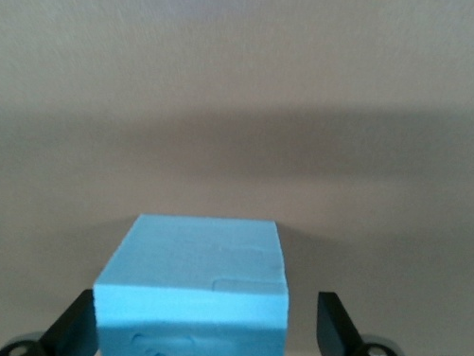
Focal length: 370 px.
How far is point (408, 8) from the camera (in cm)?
14.3
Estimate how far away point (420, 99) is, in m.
0.151
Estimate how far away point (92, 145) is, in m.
0.155
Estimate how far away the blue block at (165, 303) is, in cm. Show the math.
Real span ≈ 5.9 cm
Opposite edges: (95, 303), (288, 303)
Span in the image = 288 - 95 = 193 px
Depth = focal length · real span / span in the image = 370 · 5.9 / 193 = 11.3 cm
